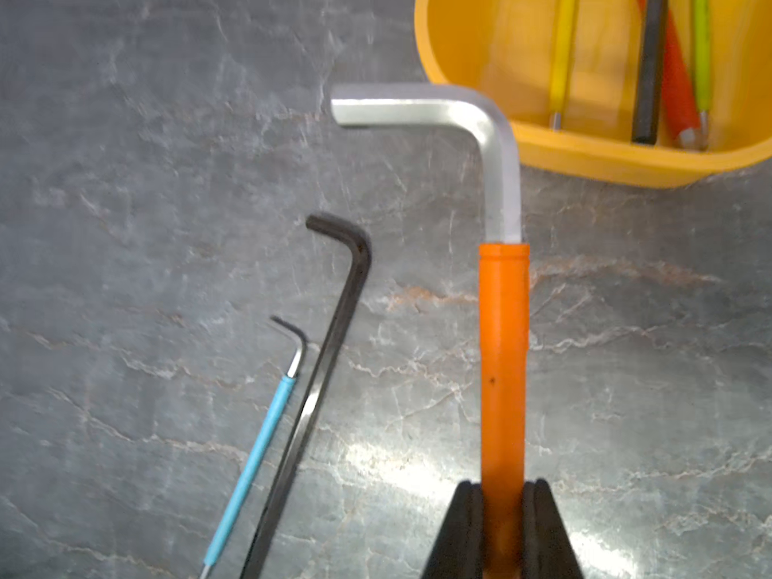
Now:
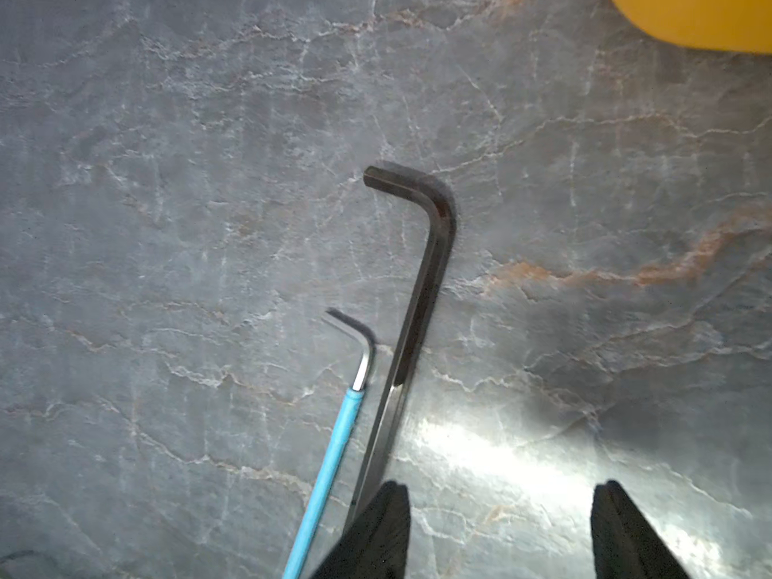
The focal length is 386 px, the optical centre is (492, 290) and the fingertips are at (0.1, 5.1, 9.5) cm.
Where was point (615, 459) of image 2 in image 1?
[470, 420]
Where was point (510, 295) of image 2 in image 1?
[407, 309]
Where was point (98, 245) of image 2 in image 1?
[64, 258]
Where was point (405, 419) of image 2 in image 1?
[326, 398]
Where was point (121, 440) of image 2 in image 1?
[70, 426]
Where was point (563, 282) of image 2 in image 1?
[442, 301]
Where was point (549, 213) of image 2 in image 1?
[435, 255]
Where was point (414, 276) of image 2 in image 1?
[339, 294]
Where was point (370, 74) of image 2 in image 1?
[315, 150]
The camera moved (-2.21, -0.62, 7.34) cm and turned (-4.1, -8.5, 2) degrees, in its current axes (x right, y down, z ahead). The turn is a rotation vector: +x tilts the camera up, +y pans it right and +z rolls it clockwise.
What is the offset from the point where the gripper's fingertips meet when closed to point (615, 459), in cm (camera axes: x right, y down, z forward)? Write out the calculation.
Same point in image 1: (470, 420)
Lens distortion: small
Corrected for the turn = (470, 420) rotated by (4.1, 8.5, -2) degrees = (531, 390)
Parallax in x = 531 - 615 = -84 px
Pixels from centre = 531 - 492 = 39 px
Depth = (focal length * move right - pixels from centre * move ahead) / parallax = (386 * (-2.21) - 39 * 7.34) / (-84) = (-853.06 - 286.26) / (-84) = -1139.32 / (-84) = 13.6 cm
Right of the camera: about 4.3 cm
Down from the camera: about 5.6 cm
Offset = (right, down, depth) - fingertips = (4.3, 5.6, 13.6) - (0.1, 5.1, 9.5) = (4.2, 0.5, 4.1) cm
Between the fingers? no
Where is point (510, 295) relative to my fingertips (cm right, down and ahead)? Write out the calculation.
Same point in image 1: (407, 309)
Lens distortion: small
Corrected for the turn = (407, 309) rotated by (4.1, 8.5, -2) degrees = (466, 283)
Parallax in x = 466 - 510 = -44 px
Pixels from centre = 466 - 492 = -26 px
Depth = (focal length * move right - pixels from centre * move ahead) / parallax = (386 * (-2.21) - (-26) * 7.34) / (-44) = (-853.06 - (-190.84)) / (-44) = -662.22 / (-44) = 15.1 cm
Right of the camera = (x - centre x) * depth / focal length = (510 - 492) * 15.1 / 386 = 0.7 cm
Down from the camera = (y - centre y) * depth / focal length = (295 - 290) * 15.1 / 386 = 0.2 cm
Offset = (right, down, depth) - fingertips = (0.7, 0.2, 15.1) - (0.1, 5.1, 9.5) = (0.6, -4.9, 5.6) cm
Between the fingers? no
